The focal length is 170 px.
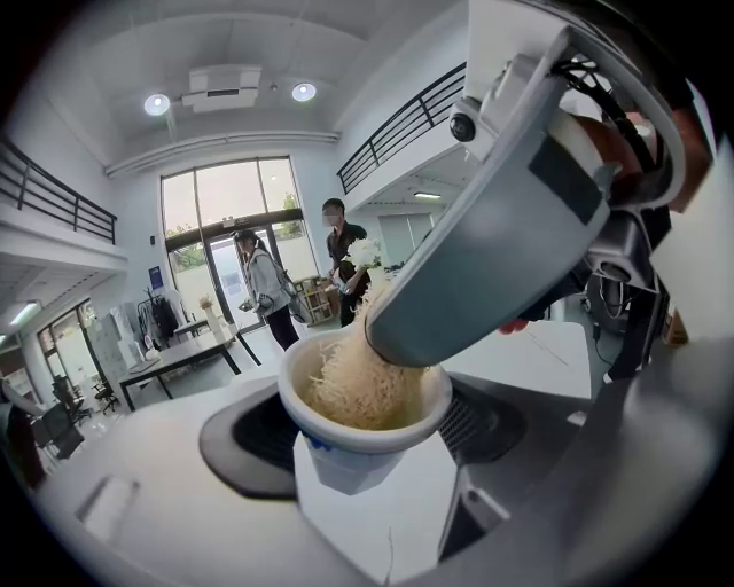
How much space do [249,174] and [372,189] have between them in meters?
3.213

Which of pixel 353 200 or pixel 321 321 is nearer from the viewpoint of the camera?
pixel 321 321

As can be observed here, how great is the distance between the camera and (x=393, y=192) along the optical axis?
4.359 m

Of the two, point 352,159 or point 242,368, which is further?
point 352,159

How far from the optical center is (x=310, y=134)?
12.008 ft

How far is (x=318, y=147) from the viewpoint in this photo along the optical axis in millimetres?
4106

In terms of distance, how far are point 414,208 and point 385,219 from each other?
1.380m

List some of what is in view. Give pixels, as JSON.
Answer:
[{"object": "white cup", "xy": [345, 464]}]

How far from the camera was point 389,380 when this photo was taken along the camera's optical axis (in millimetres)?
76

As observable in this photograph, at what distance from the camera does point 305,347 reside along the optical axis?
78mm

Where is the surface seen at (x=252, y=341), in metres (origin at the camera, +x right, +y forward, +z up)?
(-2.321, 3.114, -1.039)

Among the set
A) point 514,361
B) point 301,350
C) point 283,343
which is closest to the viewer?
point 301,350

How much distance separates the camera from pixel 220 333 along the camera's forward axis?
3.938ft

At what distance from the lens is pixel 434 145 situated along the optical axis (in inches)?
91.31

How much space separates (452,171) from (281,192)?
14.300 feet

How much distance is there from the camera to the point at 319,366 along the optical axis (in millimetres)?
80

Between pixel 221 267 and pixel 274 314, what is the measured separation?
120.94 inches

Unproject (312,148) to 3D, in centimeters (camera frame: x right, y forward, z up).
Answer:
(-153.4, 402.6, 408.4)
